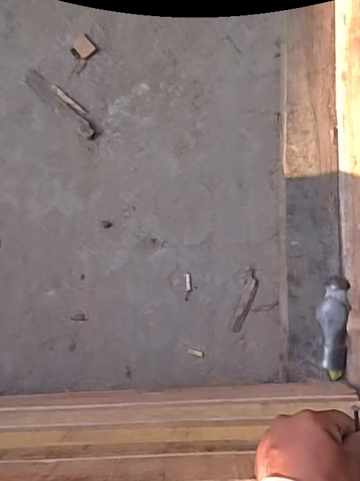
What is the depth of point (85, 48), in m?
1.048
